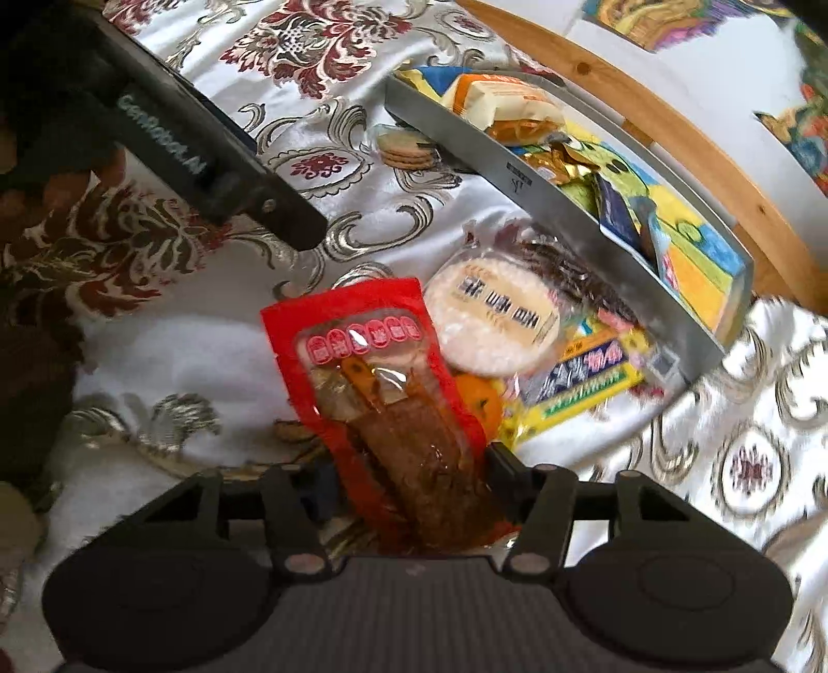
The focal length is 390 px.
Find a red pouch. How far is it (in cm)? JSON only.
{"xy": [369, 382], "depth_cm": 12.8}
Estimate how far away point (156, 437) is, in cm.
12.3
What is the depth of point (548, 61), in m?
0.378
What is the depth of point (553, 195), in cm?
22.0
